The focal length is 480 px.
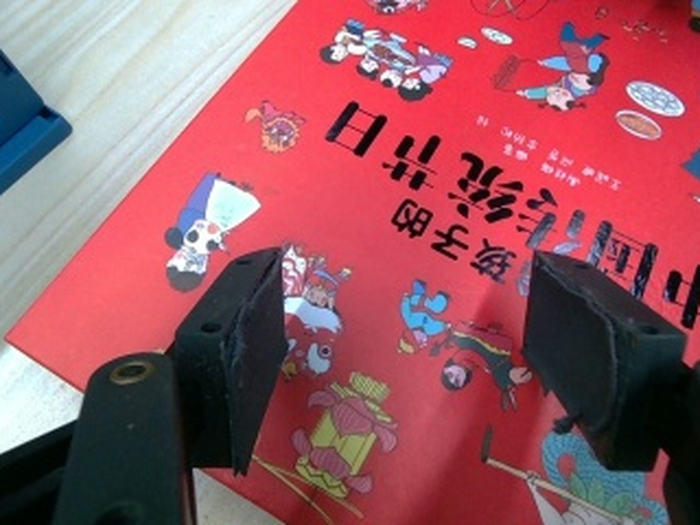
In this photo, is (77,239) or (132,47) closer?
(77,239)

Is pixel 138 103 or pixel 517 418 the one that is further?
pixel 138 103

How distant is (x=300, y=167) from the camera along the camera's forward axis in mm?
124

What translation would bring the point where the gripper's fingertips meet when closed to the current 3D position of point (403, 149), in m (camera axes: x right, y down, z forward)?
(0.000, -0.037, 0.014)

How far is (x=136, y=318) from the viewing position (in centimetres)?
10.9

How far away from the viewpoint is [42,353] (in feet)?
0.347

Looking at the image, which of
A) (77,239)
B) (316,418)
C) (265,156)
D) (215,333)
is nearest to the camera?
(215,333)

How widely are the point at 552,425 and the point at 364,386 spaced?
41mm

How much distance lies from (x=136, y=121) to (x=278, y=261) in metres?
0.110

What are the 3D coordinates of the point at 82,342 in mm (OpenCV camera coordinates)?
(-59, 18, 107)

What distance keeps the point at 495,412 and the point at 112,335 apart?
8.6 cm

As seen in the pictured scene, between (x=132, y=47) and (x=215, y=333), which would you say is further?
(x=132, y=47)

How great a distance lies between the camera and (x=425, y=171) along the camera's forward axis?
0.406ft

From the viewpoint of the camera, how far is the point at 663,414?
0.065 metres

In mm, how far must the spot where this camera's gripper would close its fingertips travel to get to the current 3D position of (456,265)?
13

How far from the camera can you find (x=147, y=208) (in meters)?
0.119

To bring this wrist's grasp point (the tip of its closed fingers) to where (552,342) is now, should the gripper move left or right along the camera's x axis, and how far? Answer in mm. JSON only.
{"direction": "right", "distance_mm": 22}

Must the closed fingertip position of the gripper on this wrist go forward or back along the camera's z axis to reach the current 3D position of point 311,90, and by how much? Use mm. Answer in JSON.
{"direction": "forward", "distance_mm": 21}

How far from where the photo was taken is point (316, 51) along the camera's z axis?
0.139 meters

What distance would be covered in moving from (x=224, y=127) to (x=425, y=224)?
6.0 cm

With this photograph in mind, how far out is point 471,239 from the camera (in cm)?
11.7

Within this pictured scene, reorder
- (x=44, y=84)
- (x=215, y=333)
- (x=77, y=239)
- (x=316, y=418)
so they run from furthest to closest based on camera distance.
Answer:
(x=44, y=84)
(x=77, y=239)
(x=316, y=418)
(x=215, y=333)

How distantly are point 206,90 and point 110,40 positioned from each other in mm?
51

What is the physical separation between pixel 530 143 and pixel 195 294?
9.6 centimetres

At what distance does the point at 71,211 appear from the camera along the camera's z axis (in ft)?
0.507

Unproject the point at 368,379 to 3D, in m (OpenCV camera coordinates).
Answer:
(0.004, 0.026, 0.104)

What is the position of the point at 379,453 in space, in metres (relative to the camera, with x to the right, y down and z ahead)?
(0.006, 0.040, 0.098)
